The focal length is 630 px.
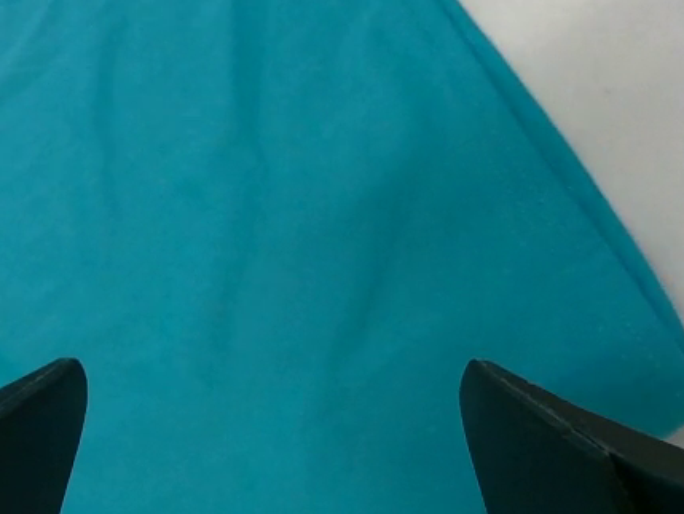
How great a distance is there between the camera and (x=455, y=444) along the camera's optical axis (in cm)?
23.6

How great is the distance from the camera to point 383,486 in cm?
24.1

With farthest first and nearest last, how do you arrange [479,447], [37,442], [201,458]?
1. [201,458]
2. [479,447]
3. [37,442]

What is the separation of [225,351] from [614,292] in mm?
154

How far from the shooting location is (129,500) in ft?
0.894

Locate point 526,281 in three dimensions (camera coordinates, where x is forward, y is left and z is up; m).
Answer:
(0.238, -0.067, -0.009)

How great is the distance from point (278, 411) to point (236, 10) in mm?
184

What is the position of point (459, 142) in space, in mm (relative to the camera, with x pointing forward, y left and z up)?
(253, -45, 44)

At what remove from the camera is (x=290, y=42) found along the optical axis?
282mm

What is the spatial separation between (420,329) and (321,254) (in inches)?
2.02

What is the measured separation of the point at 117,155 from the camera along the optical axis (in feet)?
0.994

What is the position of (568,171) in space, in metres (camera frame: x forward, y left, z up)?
(0.240, -0.082, 0.031)

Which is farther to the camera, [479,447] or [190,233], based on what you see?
[190,233]

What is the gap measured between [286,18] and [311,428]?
18.0cm

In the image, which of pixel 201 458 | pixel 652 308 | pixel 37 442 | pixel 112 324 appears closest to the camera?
pixel 37 442

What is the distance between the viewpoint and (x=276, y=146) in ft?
0.910

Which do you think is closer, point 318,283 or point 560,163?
point 560,163

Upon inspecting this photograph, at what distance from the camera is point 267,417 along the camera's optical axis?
0.851ft

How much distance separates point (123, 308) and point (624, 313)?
21.0 centimetres

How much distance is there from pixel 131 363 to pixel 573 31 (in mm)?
230

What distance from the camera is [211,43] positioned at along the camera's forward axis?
0.970 ft

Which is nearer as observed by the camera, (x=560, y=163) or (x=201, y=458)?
(x=560, y=163)

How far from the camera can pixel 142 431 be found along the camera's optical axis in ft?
0.905
